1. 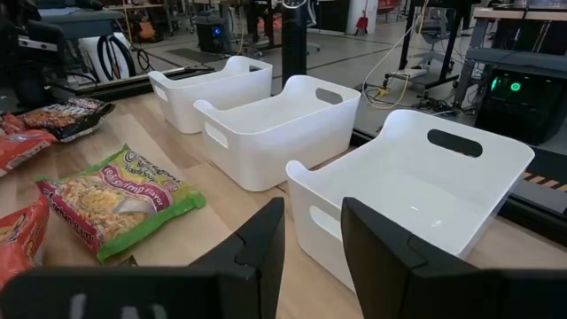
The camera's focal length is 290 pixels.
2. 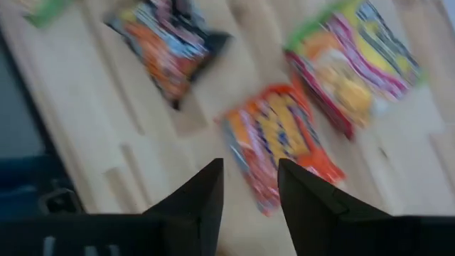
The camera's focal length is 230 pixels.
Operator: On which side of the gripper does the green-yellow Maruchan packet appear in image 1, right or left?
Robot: left
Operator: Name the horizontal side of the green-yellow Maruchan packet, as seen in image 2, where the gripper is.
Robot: left
